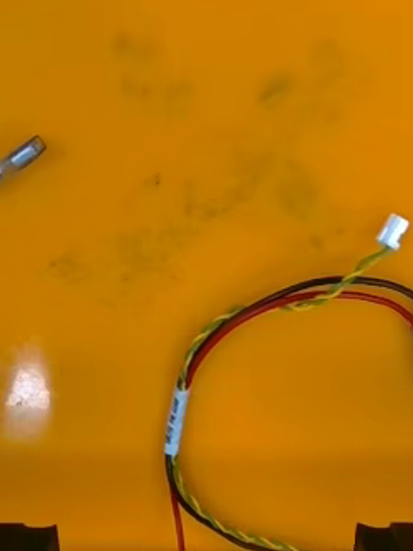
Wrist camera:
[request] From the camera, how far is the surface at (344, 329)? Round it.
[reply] ~19 centimetres.
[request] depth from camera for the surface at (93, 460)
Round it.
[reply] ~21 centimetres.
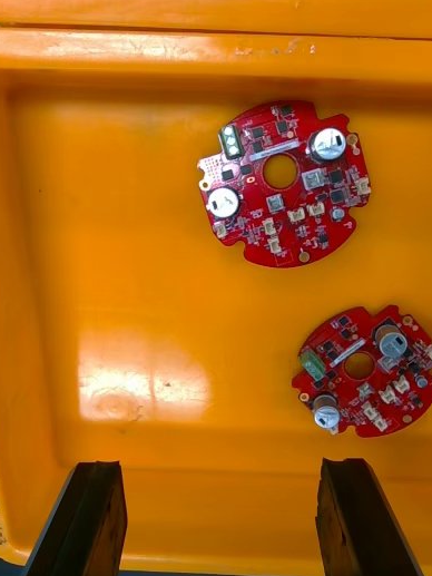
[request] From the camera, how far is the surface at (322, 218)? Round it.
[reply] ~24 centimetres.
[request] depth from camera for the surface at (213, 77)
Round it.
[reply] ~18 centimetres.
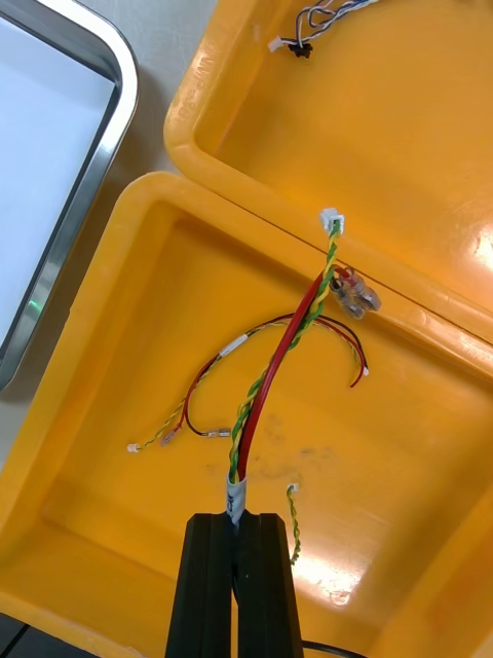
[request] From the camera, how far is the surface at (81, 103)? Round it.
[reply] ~26 centimetres.
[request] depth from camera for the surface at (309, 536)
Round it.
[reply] ~32 centimetres.
